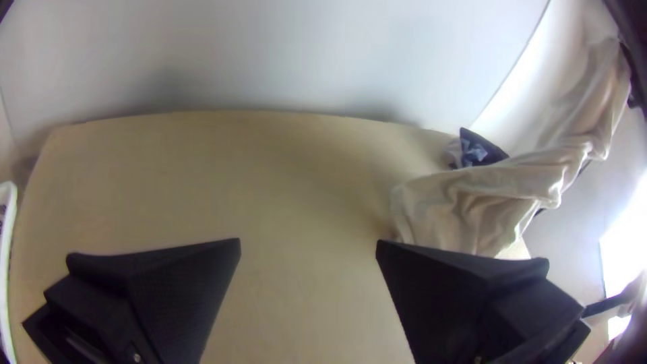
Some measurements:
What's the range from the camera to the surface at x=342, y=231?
Approximately 33.1 cm
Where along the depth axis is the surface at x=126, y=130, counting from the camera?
Approximately 31.8 cm
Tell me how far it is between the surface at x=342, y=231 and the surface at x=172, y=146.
Approximately 30.2 cm
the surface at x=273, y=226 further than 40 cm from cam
No
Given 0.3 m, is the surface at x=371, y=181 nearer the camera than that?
No
